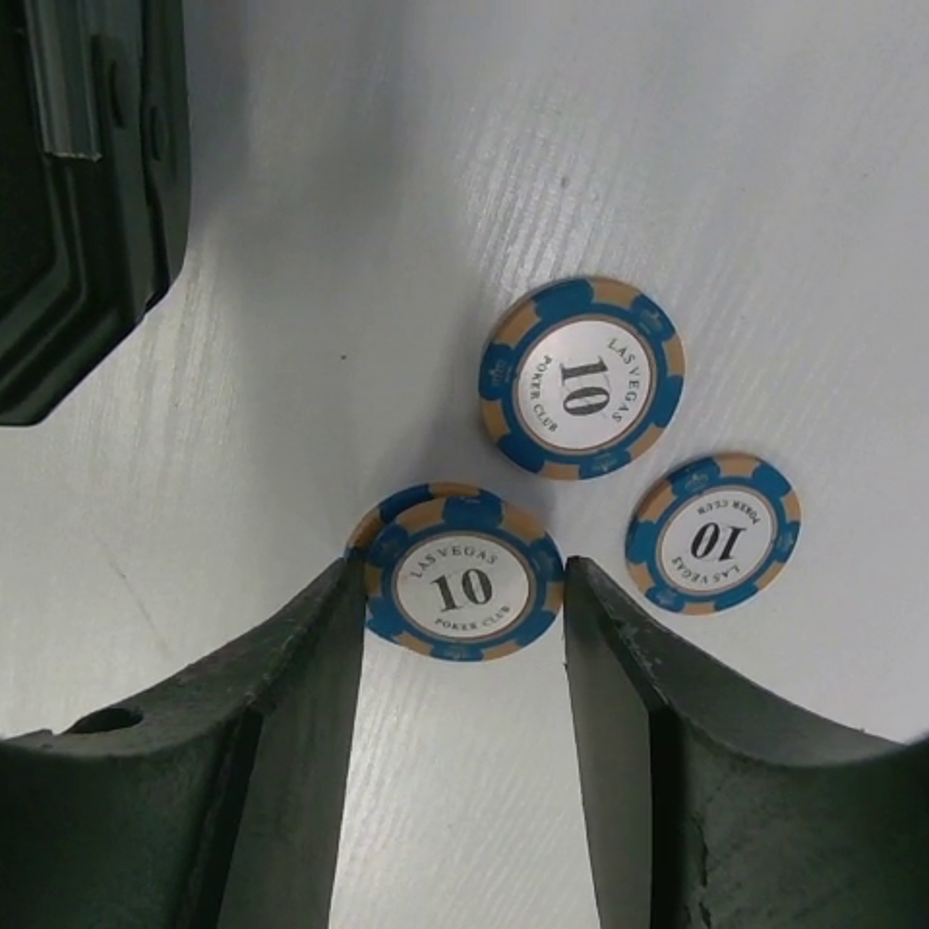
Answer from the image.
Depth reading at the blue disc at (461, 571)? A rough figure will do. -> That's 148 mm.
please estimate depth for the outer chip at (583, 362)
A rough figure will do. -> I'd estimate 143 mm.
can u tell if the outer chip at (583, 362) is left or right of gripper -> Right, I think.
Please report the left/right offset of the blue disc at (461, 571) from the gripper. A rough figure will do. -> Approximately 1 mm to the left.
